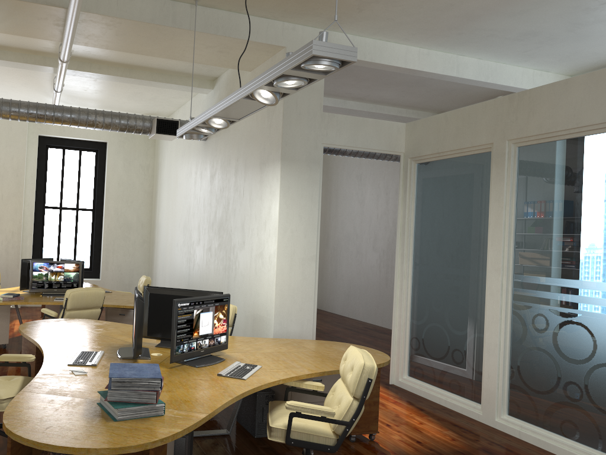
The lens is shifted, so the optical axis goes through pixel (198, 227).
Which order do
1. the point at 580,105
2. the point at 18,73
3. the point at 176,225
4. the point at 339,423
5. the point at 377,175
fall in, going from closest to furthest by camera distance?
the point at 339,423, the point at 580,105, the point at 18,73, the point at 176,225, the point at 377,175

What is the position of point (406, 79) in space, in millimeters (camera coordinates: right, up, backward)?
(3287, 2341, -8289)

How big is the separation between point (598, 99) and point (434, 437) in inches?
132

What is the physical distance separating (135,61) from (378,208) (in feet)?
22.0

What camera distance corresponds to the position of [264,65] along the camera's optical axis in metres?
6.92

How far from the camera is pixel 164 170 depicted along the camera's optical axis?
11.9 meters

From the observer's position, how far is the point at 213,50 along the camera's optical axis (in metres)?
6.57

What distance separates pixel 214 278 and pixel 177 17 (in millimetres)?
4021

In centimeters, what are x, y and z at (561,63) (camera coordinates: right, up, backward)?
(502, 227, -725)

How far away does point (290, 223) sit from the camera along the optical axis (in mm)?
6363

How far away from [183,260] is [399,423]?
5462mm

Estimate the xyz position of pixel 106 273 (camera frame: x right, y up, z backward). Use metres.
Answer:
(-2.20, -1.10, -12.57)

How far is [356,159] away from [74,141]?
22.5 feet

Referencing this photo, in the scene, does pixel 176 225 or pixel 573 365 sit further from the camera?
pixel 176 225

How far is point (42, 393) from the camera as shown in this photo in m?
3.40

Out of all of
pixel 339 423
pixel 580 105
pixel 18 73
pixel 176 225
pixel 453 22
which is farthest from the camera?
pixel 176 225

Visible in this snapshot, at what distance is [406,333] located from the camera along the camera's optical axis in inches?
265

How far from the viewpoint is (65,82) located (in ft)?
31.0

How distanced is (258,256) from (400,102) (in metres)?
4.92

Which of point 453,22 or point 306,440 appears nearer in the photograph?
point 306,440

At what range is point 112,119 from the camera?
848 centimetres

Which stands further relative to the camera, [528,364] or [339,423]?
[528,364]

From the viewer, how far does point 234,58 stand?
6.86 meters
